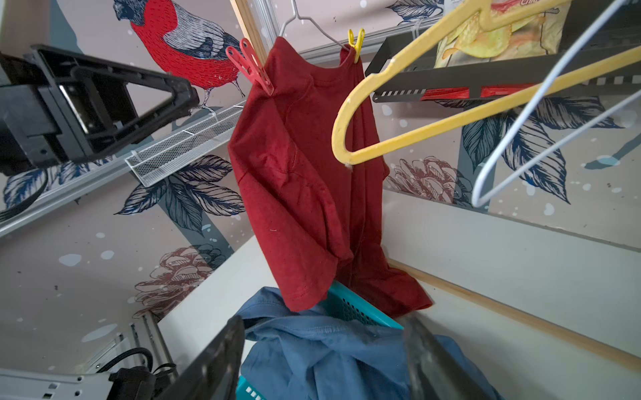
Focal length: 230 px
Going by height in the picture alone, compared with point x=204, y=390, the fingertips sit higher.
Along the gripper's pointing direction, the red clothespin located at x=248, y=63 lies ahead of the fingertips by 199mm.
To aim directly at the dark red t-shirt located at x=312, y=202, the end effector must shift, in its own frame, down.
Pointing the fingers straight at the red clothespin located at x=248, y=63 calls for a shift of 77mm left and 100mm up.
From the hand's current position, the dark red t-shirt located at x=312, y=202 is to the left.
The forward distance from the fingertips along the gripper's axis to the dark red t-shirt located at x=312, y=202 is 200mm.
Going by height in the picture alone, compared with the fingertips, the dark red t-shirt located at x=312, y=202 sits higher.
